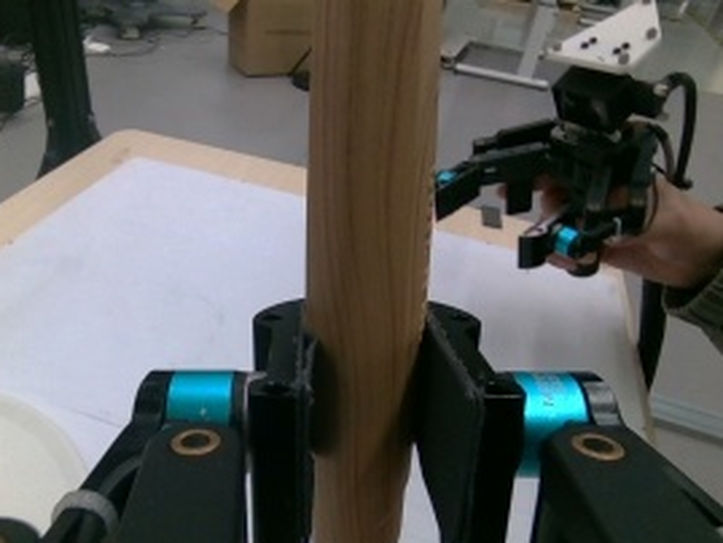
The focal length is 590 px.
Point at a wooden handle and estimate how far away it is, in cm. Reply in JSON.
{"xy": [372, 33], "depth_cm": 7.8}
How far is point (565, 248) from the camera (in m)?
0.329
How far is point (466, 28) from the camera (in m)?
3.814
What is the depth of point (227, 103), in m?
2.518
